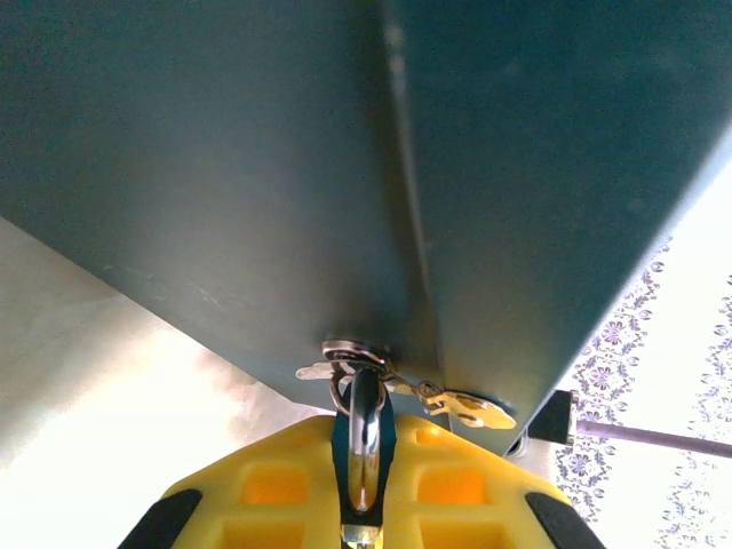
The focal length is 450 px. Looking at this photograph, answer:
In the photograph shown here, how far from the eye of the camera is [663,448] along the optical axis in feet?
1.796

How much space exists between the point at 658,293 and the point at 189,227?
2.030 ft

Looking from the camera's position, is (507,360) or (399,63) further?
(507,360)

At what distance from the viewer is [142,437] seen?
0.362 feet

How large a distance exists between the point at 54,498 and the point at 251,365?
4.8 centimetres

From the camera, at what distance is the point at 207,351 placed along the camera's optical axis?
0.419 feet

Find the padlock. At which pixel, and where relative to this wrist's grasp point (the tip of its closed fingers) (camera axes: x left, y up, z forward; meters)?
(364, 463), offset (0.000, 0.006, -0.024)

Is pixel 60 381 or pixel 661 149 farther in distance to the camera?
pixel 60 381

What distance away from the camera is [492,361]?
75 millimetres

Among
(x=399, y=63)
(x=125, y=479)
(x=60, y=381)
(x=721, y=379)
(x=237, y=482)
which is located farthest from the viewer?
(x=721, y=379)

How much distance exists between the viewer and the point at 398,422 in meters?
0.087

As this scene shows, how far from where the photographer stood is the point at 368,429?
0.071 metres

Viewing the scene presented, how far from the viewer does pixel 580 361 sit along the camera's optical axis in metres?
0.575

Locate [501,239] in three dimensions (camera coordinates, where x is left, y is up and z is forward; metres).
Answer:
(-0.015, 0.004, 0.047)

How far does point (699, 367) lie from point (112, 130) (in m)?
0.660

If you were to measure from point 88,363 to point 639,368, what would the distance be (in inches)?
24.42

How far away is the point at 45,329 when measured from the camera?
8.1 centimetres

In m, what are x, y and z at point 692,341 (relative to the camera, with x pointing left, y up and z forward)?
(-0.400, -0.075, 0.532)
